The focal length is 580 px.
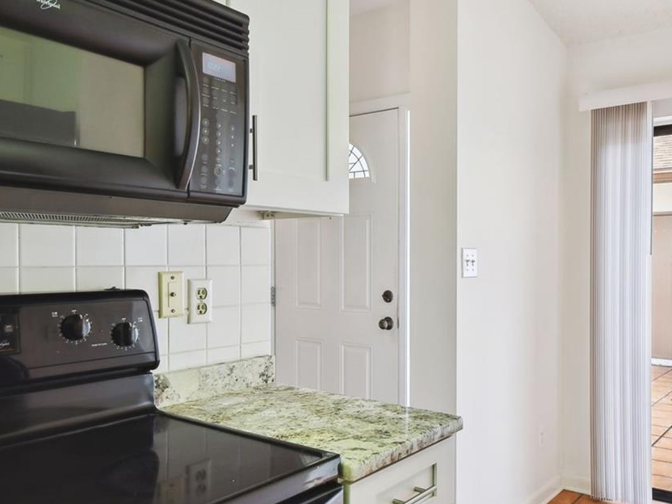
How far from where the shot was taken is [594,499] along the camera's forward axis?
3.08 meters

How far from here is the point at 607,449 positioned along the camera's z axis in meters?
3.01

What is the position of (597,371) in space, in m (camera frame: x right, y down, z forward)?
(1.48, 0.67, 3.10)

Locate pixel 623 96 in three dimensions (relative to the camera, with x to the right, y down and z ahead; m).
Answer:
(1.59, -0.85, 2.98)

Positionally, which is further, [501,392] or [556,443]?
[556,443]

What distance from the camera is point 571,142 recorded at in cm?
330

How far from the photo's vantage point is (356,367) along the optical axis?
3081 mm

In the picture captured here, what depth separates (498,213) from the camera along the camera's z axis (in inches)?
103

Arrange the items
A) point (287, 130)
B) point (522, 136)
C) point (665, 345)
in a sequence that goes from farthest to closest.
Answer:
point (665, 345), point (522, 136), point (287, 130)

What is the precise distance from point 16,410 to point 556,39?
3200 millimetres

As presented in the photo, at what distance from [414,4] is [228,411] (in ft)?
6.10

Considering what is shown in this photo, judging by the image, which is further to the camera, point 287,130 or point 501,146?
point 501,146

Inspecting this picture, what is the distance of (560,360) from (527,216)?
999 mm

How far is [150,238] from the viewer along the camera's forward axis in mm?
1437

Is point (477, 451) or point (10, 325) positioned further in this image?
point (477, 451)

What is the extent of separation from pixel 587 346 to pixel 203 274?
2.53 meters

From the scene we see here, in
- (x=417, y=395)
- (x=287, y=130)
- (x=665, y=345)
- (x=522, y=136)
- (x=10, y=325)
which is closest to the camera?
(x=10, y=325)

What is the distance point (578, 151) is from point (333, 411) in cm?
256

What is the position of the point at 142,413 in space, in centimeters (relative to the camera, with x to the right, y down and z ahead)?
(-42, 36, 134)

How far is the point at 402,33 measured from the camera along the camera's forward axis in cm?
293

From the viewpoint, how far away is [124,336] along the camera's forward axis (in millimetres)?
1327

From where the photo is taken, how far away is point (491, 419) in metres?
2.55

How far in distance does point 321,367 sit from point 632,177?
2.00 m
